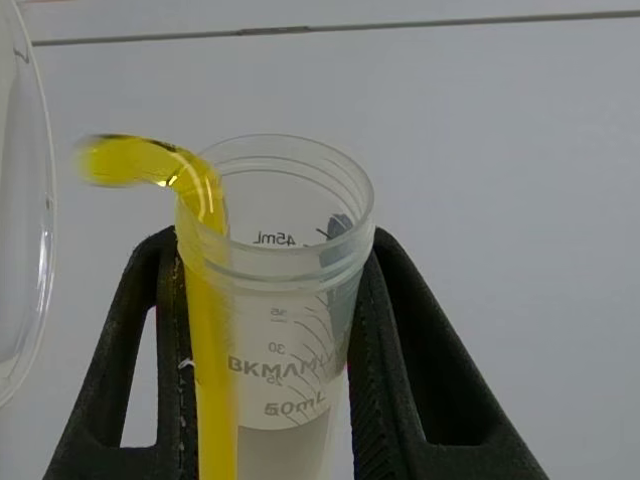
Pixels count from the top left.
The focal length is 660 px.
Q1. Quick one: depth of the spot at pixel column 21, row 171, in centimetres? Just the number.
A1. 39.1

Q2. How far off is the spot at pixel column 607, row 364 from whoever took this picture, in centimetres? Just the number.
A2. 39.3

Q3. Tell me the distance from the camera to the spot at pixel column 584, row 244. (in centimetres) Just the number.
A3. 41.0

Q4. How far is it from the spot at pixel column 64, row 141 over to the spot at pixel column 415, row 23, in centimetres? Just the number.
A4. 23.6

